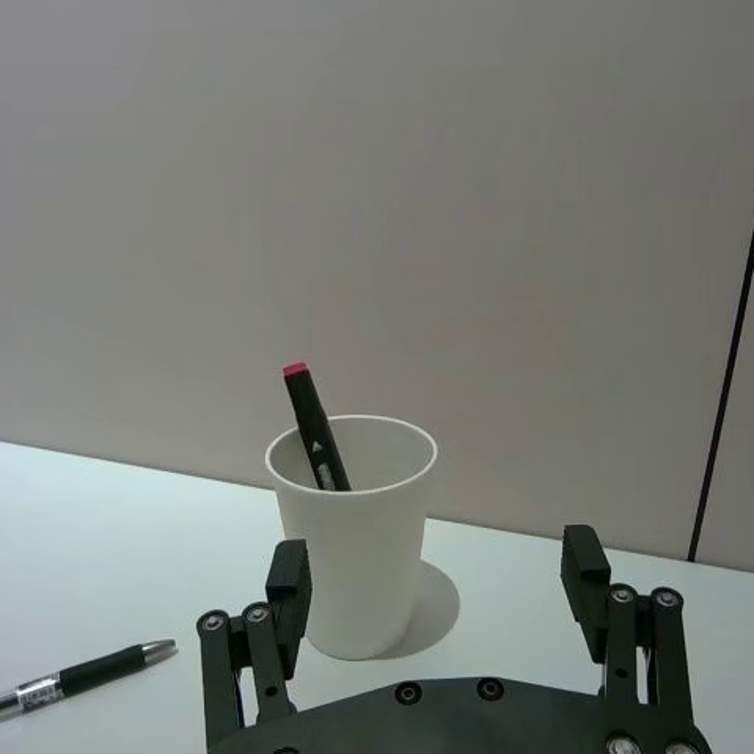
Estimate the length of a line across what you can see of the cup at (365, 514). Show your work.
Physical size ≈ 12.7 cm
Endpoints: (342, 416), (395, 641)
Apparent size = √((395 − 342)² + (641 − 416)²) = 231 px
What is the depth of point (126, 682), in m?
0.322
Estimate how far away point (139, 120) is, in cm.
41.4
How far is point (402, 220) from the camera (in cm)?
38.7
